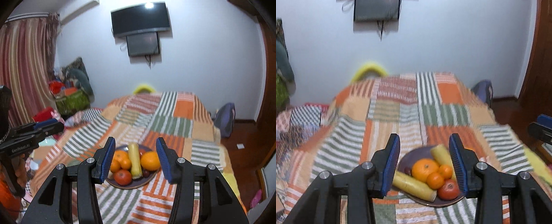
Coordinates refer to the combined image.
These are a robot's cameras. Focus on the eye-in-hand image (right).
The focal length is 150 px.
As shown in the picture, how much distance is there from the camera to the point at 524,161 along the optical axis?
1.244ft

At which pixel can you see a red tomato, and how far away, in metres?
(448,189), 0.279 metres

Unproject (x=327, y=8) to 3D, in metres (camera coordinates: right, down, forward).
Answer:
(-0.809, -0.892, 0.915)

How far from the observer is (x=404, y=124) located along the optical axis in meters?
0.536

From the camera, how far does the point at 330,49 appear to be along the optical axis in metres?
1.139

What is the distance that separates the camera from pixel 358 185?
0.217 feet

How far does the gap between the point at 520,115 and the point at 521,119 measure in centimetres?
14.4

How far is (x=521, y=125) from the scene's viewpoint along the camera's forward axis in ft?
5.025

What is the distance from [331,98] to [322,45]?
563 millimetres

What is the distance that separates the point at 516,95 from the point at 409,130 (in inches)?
88.44

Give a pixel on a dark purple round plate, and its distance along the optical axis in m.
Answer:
(406, 159), 0.391 m

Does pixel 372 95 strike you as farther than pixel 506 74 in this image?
No

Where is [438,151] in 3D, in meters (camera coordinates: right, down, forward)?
(0.057, 0.096, 0.346)

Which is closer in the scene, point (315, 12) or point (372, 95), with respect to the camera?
point (372, 95)

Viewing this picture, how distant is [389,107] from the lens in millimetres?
581

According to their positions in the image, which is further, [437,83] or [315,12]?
[315,12]

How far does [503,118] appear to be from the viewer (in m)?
1.642

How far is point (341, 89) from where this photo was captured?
1379 millimetres

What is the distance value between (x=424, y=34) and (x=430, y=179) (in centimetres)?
132.2
